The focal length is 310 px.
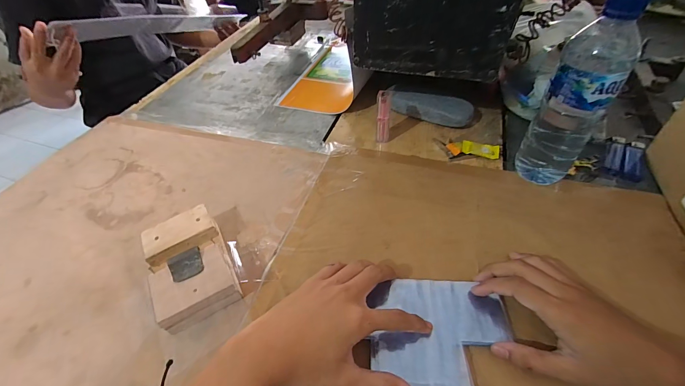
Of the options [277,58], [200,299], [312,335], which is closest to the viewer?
[312,335]

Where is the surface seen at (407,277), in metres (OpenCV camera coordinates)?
(0.071, 0.093, 0.347)

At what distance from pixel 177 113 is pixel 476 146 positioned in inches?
21.70

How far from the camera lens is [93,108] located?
0.96 m

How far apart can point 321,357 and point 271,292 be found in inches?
4.56

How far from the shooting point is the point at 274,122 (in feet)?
1.91

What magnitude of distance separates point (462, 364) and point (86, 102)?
1.20 metres

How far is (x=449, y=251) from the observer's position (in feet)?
1.20

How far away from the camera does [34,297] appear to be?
13.94 inches

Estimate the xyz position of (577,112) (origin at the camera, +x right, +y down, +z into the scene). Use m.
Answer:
(0.255, -0.088, 0.342)

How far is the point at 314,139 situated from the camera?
1.751 feet

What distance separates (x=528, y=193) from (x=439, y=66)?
21.0cm

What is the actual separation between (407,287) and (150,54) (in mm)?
1096

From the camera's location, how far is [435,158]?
481 millimetres

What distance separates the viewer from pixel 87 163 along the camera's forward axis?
1.688 ft

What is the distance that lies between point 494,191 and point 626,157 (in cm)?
20.2

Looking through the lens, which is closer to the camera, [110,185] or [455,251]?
[455,251]

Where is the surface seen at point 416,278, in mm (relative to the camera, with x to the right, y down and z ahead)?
(81, 93, 346)

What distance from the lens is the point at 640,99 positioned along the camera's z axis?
1.746 feet

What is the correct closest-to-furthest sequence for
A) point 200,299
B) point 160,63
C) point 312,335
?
point 312,335 < point 200,299 < point 160,63

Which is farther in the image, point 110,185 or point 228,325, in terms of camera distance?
point 110,185

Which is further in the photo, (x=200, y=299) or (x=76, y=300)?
(x=76, y=300)

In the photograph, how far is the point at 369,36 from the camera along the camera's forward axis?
43.1 centimetres
